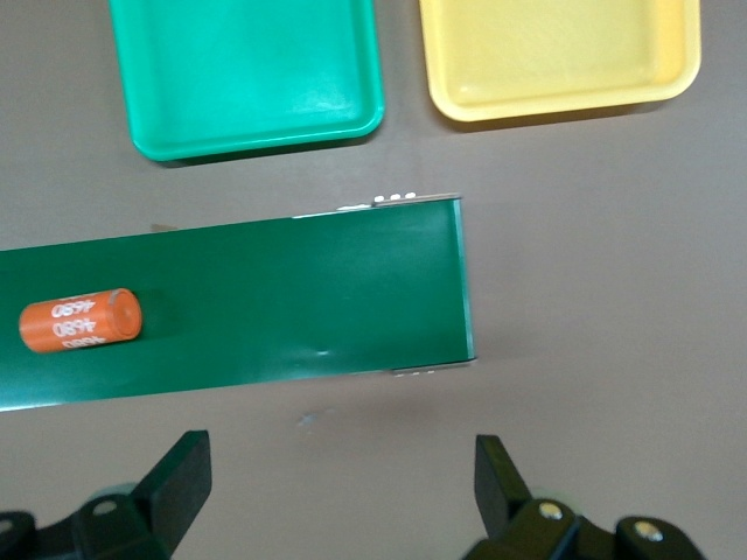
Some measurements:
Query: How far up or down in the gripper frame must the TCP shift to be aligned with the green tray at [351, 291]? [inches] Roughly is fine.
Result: 1 up
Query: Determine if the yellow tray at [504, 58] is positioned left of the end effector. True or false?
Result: False
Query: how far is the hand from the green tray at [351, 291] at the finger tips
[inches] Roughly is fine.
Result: 10
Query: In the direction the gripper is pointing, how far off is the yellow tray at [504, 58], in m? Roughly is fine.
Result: 0.33
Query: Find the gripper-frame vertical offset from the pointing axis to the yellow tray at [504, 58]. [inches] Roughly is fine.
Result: 10 up
